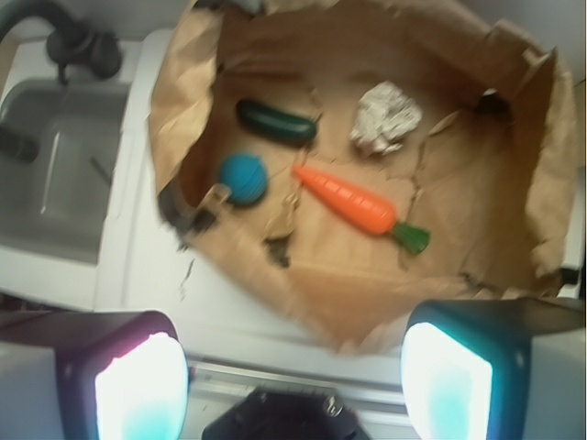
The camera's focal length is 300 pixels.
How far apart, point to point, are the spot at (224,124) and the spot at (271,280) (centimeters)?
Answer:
17.8 cm.
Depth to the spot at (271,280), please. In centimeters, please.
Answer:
13.4 cm.
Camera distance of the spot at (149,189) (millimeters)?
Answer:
271 mm.
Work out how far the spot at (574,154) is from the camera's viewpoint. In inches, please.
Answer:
5.8 in.
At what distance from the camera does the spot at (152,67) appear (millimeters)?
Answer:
279 mm.
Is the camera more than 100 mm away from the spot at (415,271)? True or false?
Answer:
True.
